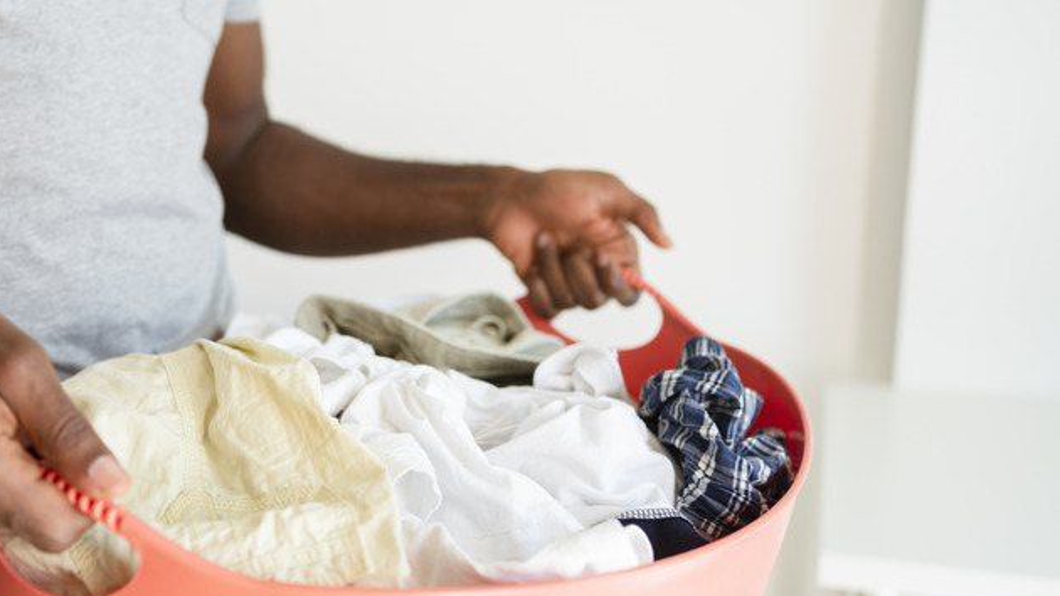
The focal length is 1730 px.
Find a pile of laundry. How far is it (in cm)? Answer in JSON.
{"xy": [418, 448], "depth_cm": 86.7}
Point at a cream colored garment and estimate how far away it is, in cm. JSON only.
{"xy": [229, 473], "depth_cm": 86.9}
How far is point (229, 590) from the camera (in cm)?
74.4
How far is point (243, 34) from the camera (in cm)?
126.6
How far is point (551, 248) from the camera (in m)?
1.126
